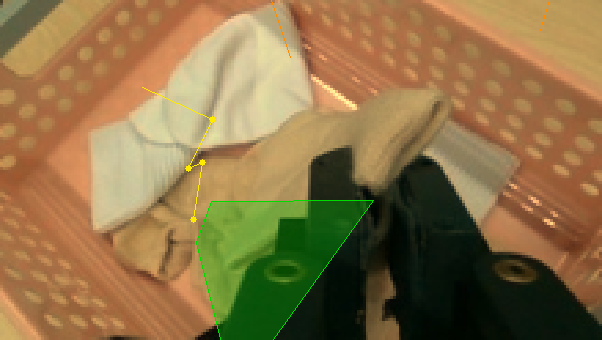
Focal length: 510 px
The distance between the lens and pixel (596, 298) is 0.178 metres.
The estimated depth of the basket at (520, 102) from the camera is 0.223 metres.
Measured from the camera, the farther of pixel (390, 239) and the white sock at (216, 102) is the white sock at (216, 102).
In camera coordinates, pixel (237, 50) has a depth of 0.300 metres.
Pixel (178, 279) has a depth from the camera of 0.276 metres.
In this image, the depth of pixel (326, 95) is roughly 0.297 metres.
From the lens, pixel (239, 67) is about 0.297 metres away.
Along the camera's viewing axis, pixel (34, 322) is 0.199 metres out.
